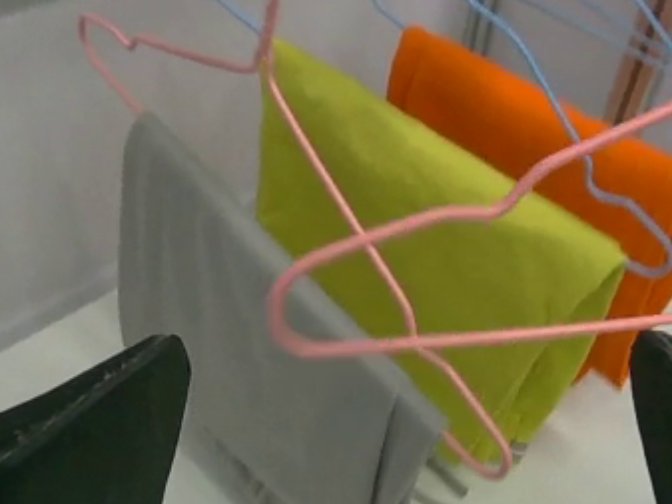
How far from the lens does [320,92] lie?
1.869 feet

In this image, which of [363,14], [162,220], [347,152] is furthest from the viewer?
[363,14]

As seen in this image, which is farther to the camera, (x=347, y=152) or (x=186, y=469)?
(x=186, y=469)

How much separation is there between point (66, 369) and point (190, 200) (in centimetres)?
33.3

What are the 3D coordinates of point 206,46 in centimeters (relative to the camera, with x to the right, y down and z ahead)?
(-12.5, -20.1, 77.3)

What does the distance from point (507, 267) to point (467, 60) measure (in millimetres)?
202

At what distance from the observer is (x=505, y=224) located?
1.695 feet

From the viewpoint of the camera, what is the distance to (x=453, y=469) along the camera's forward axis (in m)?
0.681

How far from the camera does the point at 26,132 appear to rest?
0.683 meters

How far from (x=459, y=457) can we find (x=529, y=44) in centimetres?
63.6

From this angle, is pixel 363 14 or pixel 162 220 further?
pixel 363 14

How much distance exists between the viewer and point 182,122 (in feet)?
2.645

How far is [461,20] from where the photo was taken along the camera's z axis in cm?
108.3

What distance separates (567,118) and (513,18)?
1.738 feet

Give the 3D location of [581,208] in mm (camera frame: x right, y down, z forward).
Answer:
(190, -34, 589)

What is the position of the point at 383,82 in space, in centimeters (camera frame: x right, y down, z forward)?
(6.4, -22.4, 102.7)

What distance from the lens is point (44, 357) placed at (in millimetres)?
747

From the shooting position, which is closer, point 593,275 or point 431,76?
point 593,275

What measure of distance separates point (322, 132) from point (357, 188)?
0.048 m

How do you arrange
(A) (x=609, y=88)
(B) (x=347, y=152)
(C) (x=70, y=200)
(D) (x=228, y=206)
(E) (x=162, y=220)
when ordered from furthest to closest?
(A) (x=609, y=88) → (C) (x=70, y=200) → (B) (x=347, y=152) → (E) (x=162, y=220) → (D) (x=228, y=206)

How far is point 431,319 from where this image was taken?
58.6 centimetres

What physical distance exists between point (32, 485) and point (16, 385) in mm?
685

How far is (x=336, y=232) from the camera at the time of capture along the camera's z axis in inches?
24.29
